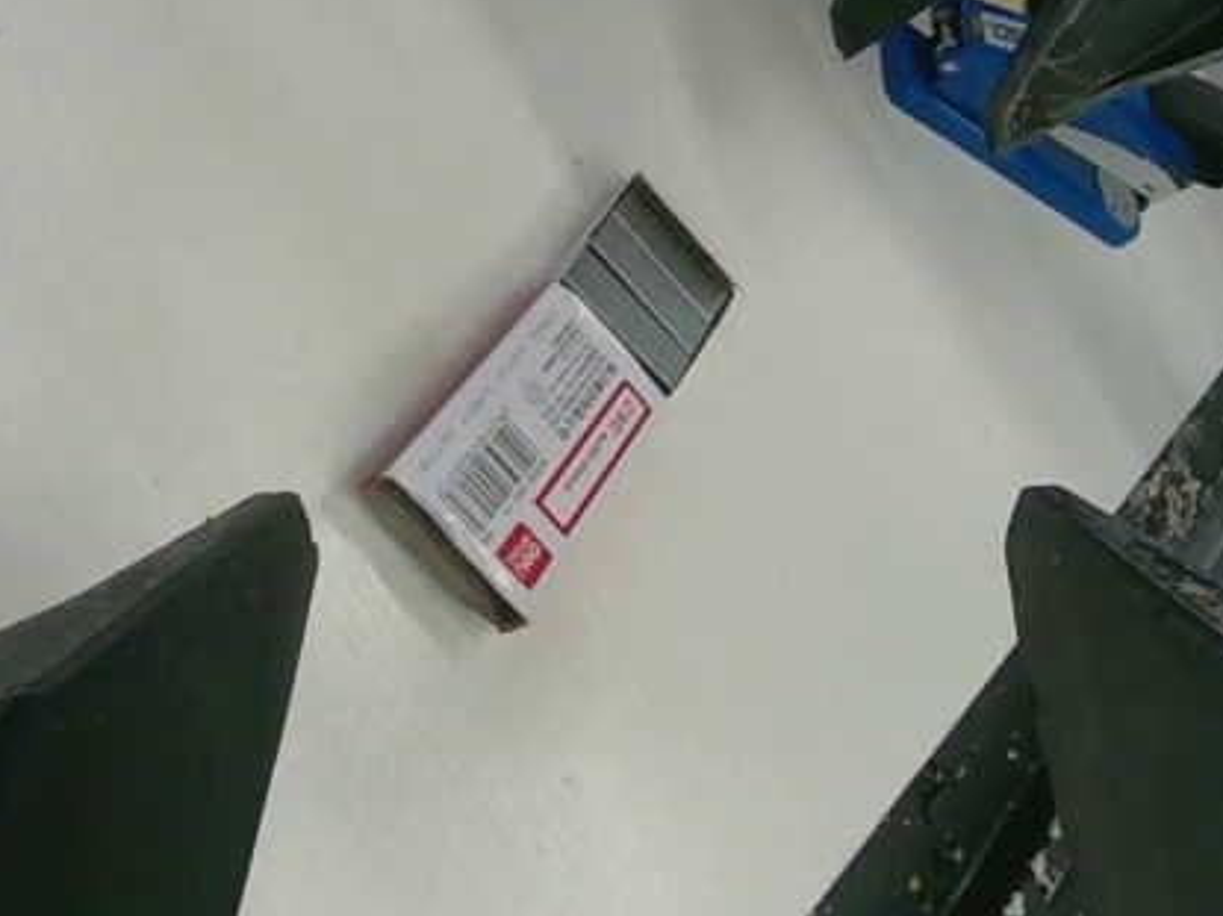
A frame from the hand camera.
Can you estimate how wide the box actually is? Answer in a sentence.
The box measures 38 mm across.
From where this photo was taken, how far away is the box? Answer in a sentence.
Measured from the camera, the box is 242 mm away.
